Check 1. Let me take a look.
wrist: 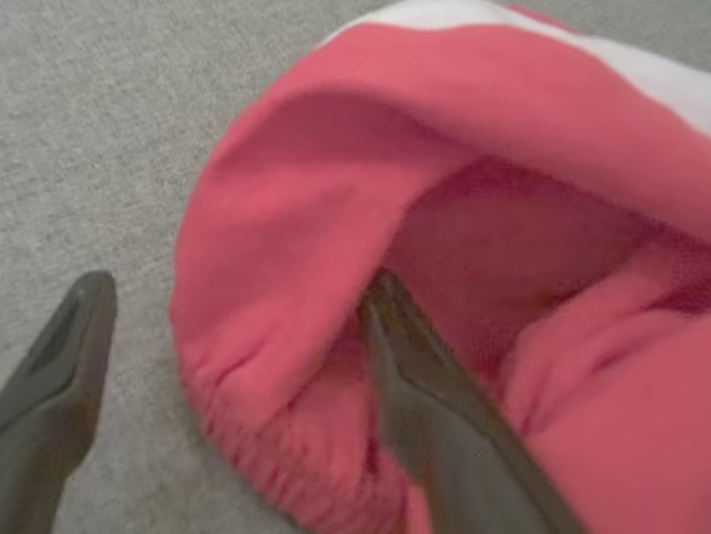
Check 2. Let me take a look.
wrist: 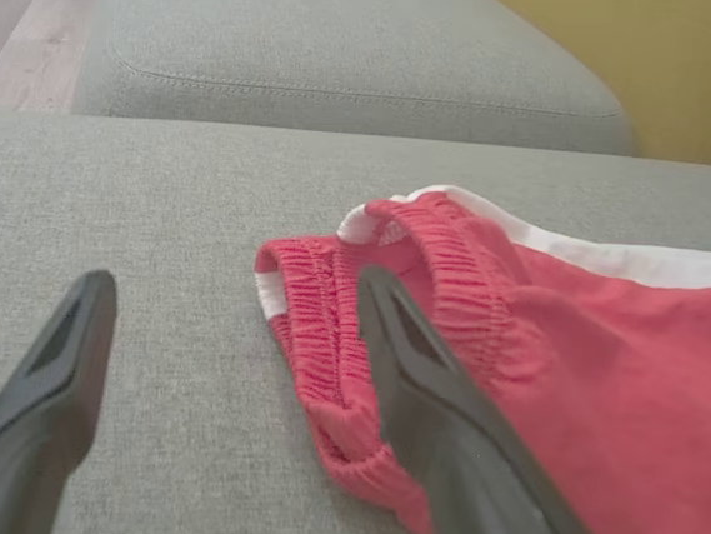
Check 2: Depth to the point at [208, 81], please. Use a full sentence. Measured from the camera, the point at [208, 81] is 51.0 cm away.
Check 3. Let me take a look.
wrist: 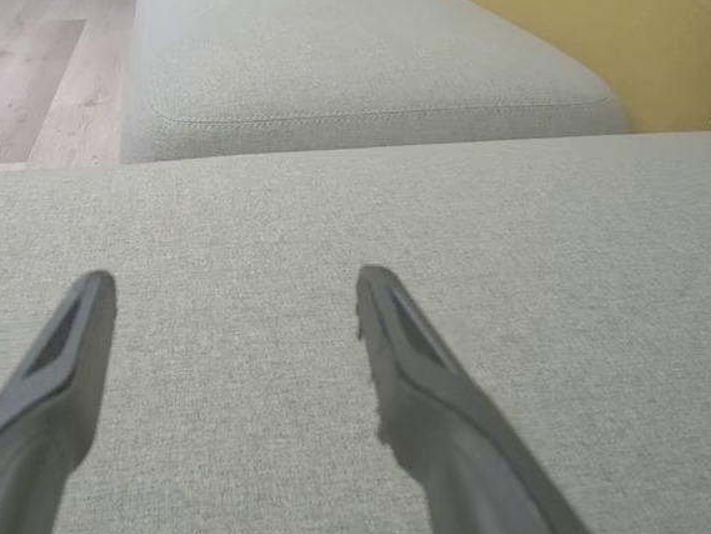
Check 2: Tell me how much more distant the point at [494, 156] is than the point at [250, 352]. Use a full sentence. The point at [494, 156] sits deeper in the scene than the point at [250, 352], by 19.1 cm.
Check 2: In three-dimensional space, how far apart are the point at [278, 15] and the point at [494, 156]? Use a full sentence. The point at [494, 156] lies at a distance from the point at [278, 15] of about 30.6 cm.
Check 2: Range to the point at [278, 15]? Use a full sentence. The camera is separated from the point at [278, 15] by 59.2 cm.
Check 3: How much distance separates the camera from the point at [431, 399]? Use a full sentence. Measured from the camera, the point at [431, 399] is 8.2 cm away.
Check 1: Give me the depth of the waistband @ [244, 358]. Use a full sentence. From where the picture was taken, the waistband @ [244, 358] is about 9.7 cm away.
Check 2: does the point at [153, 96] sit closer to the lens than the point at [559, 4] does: yes
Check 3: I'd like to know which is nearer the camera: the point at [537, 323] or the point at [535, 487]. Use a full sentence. From the camera's viewpoint, the closer of the point at [537, 323] and the point at [535, 487] is the point at [535, 487].
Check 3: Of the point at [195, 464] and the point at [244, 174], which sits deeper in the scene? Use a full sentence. Of the point at [195, 464] and the point at [244, 174], the one with the larger depth is the point at [244, 174].
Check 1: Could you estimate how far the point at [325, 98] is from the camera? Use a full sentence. The camera depth at the point at [325, 98] is 8.4 cm.
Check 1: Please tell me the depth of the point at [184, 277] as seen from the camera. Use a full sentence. Seen from the camera, the point at [184, 277] lies at a depth of 9.4 cm.
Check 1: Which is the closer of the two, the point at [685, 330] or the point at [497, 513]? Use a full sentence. Of the point at [685, 330] and the point at [497, 513], nearest the camera position is the point at [497, 513].
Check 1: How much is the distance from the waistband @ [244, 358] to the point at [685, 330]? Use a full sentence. Measured in 3D, the distance from the waistband @ [244, 358] to the point at [685, 330] is 6.2 cm.
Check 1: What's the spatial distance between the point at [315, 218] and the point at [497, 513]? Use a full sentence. From the point at [315, 218] to the point at [497, 513] it is 4.4 cm.
